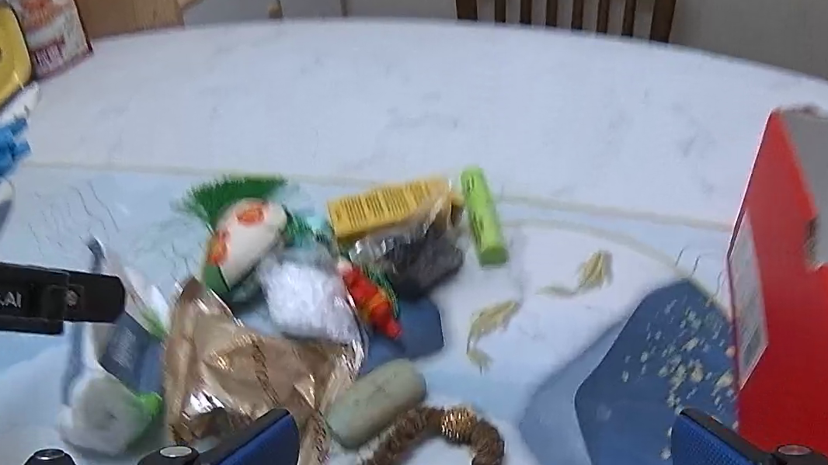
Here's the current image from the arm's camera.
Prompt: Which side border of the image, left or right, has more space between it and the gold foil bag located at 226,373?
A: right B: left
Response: A

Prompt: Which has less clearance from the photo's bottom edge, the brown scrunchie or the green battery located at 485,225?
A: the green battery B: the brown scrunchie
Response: B

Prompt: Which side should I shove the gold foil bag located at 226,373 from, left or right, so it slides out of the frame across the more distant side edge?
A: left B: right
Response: A

